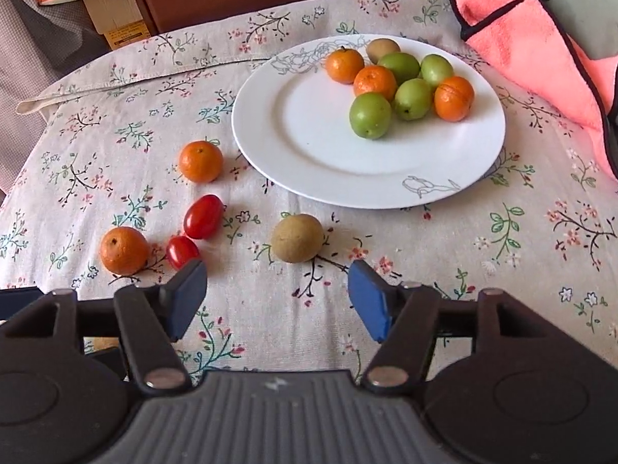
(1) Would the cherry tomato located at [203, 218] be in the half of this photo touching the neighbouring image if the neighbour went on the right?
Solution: no
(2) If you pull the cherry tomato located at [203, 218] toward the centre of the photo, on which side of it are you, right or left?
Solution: right
